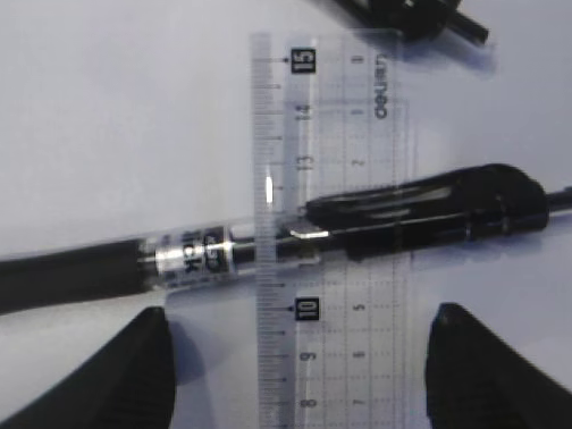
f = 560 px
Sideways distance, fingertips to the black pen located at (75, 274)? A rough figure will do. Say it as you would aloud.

Left five centimetres.

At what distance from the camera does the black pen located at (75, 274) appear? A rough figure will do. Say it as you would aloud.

Twelve centimetres.

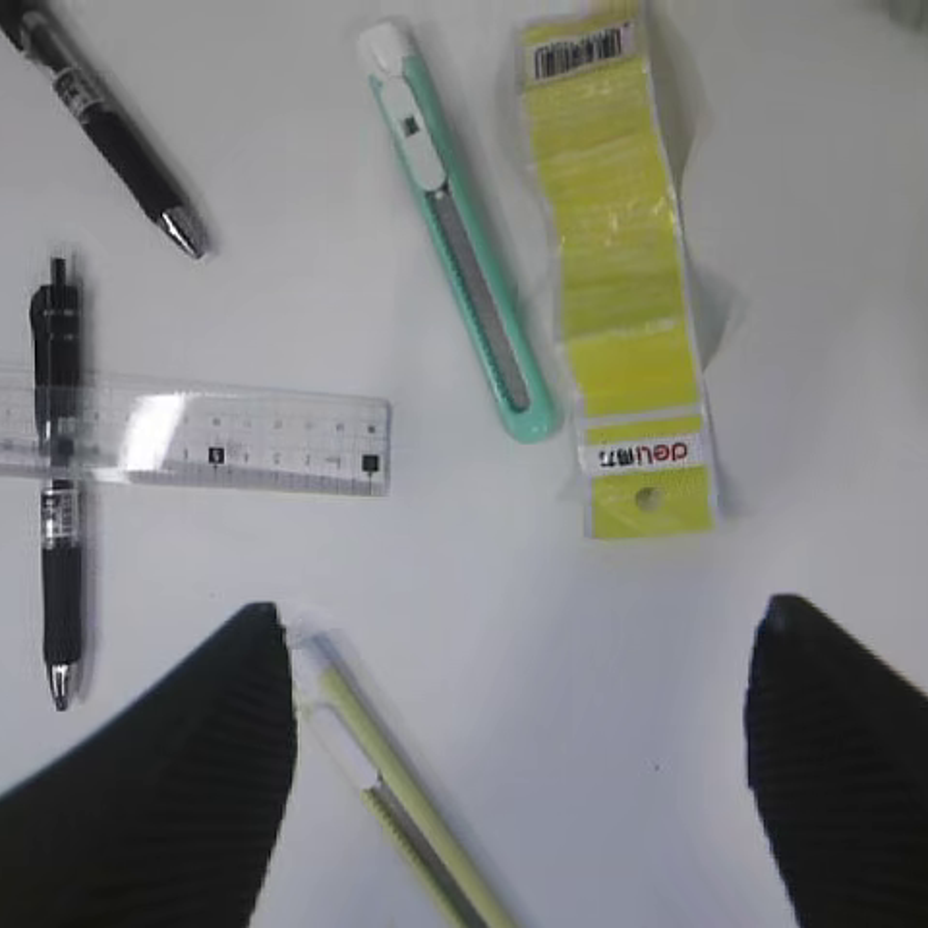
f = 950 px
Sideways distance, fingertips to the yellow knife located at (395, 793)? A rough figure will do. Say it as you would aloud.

Left three centimetres.

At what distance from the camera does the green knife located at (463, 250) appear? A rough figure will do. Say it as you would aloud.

Twenty-eight centimetres.

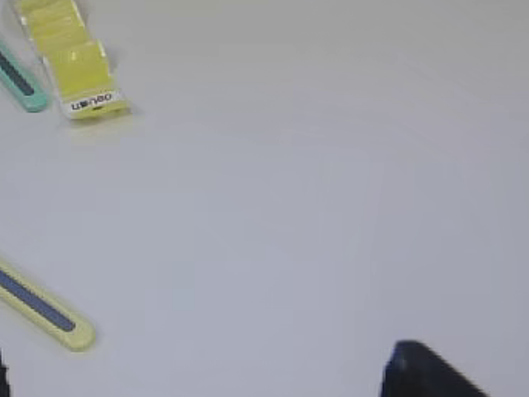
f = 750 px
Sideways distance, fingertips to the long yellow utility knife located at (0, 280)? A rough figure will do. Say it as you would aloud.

Left nine centimetres.

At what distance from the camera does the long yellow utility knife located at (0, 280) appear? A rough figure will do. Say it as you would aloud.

Thirty-eight centimetres.

